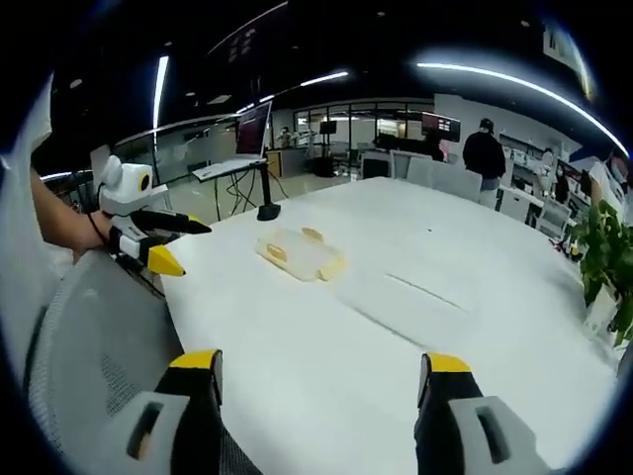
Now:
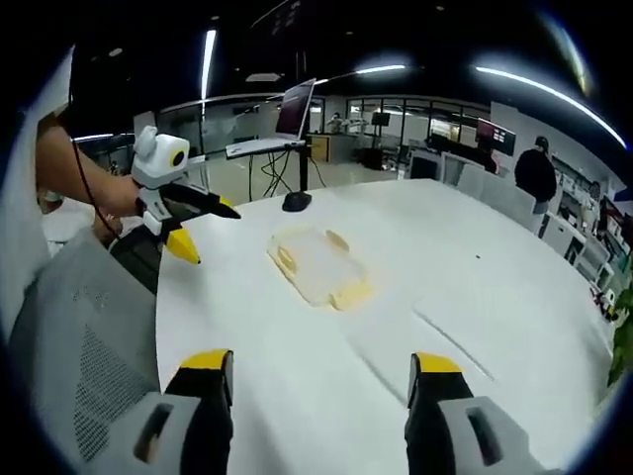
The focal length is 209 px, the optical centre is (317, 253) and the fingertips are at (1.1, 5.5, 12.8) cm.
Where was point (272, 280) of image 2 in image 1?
[264, 271]
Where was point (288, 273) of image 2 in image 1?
[279, 262]
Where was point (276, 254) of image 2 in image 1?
[265, 251]
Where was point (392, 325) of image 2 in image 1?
[370, 284]
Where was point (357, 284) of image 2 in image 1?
[336, 262]
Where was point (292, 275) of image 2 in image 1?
[283, 263]
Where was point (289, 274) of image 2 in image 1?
[280, 263]
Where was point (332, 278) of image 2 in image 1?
[315, 261]
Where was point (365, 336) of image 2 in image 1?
[351, 294]
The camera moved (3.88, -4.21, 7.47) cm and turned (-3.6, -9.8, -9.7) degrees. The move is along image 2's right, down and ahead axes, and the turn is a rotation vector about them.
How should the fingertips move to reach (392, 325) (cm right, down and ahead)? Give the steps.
Same point in image 1: (370, 284)
Lens distortion: too large to triangulate
Depth ≈ 23.8 cm
Right of the camera ≈ 9.3 cm
Down from the camera ≈ 9.0 cm
Offset = (right, down, depth) − fingertips = (9.3, 9.0, 23.8) − (1.1, 5.5, 12.8) = (8.2, 3.5, 11.0) cm
Is that point where the fingertips would close? no
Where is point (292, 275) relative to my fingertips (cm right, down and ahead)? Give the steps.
Same point in image 1: (283, 263)
Lens distortion: small
Without the rotation = (283, 263) rotated by (3.6, 9.8, 9.7) degrees = (319, 247)
Shift in y = 247 − 275 = -28 px
Pixels from centre = 247 − 253 = -6 px
Depth = (focal length × move down − pixels from centre × move ahead) / shift = (209 × (-4.21) − (-6) × 7.47) / (-28) = (-879.89 − (-44.82)) / (-28) = -835.07 / (-28) = 29.8 cm
Right of the camera = (x − centre x) × depth / focal length = (292 − 317) × 29.8 / 209 = -3.6 cm
Down from the camera = (y − centre y) × depth / focal length = (275 − 253) × 29.8 / 209 = 3.1 cm
Offset = (right, down, depth) − fingertips = (-3.6, 3.1, 29.8) − (1.1, 5.5, 12.8) = (-4.7, -2.4, 17.0) cm
Is that point where the fingertips would close? no
